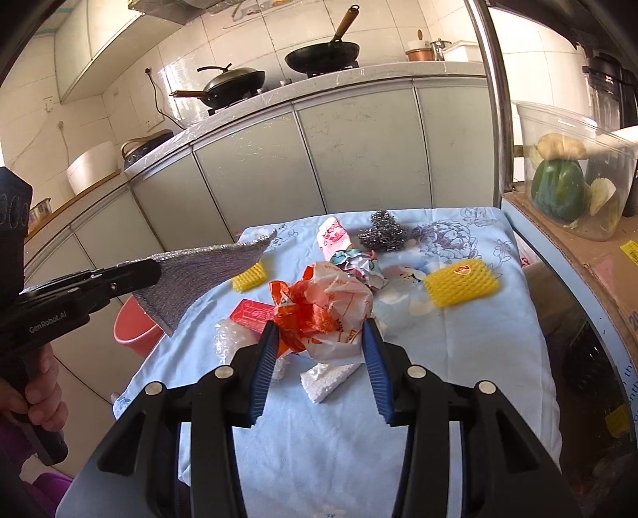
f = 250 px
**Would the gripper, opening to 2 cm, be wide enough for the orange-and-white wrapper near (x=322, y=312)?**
no

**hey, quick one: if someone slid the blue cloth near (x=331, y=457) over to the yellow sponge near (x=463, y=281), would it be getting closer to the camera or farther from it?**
farther

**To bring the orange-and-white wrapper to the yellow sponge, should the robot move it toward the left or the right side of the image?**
right

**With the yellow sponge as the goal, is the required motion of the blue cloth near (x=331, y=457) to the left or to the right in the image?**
right

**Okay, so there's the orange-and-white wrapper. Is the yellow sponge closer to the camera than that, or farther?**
farther

